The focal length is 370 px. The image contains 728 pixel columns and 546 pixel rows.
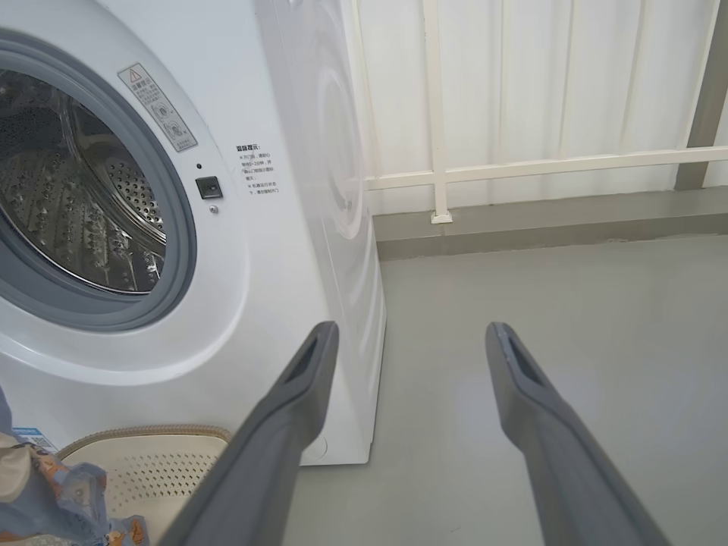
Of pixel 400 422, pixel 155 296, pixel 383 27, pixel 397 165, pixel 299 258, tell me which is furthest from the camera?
pixel 397 165

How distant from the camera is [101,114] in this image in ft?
1.141

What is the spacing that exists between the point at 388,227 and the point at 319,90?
734 millimetres

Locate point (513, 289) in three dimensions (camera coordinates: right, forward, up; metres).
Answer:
(0.365, 0.875, -0.041)

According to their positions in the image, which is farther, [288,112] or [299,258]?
[299,258]

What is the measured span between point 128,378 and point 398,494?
39.3 centimetres

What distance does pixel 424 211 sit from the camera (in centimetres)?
118.7

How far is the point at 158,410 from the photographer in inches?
20.49

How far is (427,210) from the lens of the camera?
1181 mm

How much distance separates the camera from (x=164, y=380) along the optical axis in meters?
0.489

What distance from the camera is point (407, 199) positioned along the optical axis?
3.868 feet

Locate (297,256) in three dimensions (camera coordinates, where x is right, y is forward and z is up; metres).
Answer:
(-0.065, 0.379, 0.016)

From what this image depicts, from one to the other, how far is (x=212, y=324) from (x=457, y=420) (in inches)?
15.80

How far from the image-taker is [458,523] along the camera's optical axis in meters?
0.457

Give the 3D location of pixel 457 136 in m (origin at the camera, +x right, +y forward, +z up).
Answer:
(0.269, 1.034, 0.392)

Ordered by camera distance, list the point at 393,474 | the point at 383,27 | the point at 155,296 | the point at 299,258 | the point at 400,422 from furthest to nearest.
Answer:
1. the point at 383,27
2. the point at 400,422
3. the point at 393,474
4. the point at 155,296
5. the point at 299,258

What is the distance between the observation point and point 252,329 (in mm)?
430

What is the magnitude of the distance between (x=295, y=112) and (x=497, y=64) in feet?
2.686

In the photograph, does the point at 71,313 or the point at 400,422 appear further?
the point at 400,422

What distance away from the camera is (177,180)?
378mm

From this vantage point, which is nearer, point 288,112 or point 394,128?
point 288,112

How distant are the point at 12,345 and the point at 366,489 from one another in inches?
20.01

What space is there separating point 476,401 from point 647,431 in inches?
10.01
